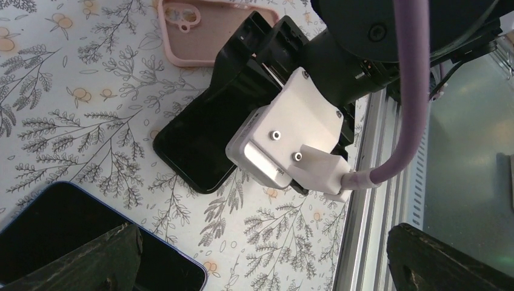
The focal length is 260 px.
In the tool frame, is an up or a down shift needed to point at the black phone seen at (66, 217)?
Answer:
down
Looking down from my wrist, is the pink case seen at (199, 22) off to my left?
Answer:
yes
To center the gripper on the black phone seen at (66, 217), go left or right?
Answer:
left
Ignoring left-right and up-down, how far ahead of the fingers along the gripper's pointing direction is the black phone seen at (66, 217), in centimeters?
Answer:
7.7
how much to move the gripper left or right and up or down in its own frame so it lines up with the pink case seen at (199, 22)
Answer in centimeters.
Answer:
left 7.1 and up 7.2
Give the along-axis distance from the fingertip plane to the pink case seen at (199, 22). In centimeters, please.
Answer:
25.0
